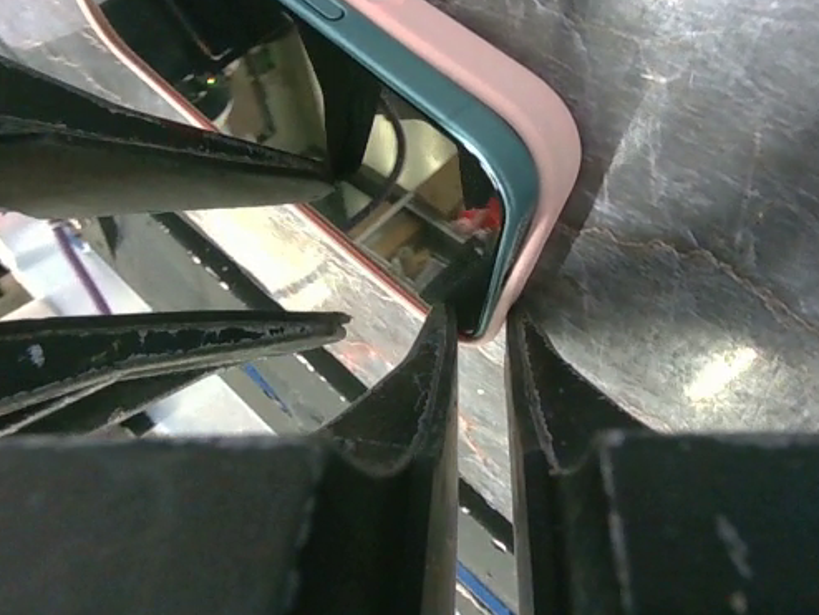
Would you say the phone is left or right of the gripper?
left
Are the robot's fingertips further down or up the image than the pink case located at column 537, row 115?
down
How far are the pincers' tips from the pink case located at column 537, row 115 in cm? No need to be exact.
6 cm
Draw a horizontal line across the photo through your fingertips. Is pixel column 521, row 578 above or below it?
below
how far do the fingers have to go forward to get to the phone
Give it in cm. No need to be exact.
3 cm
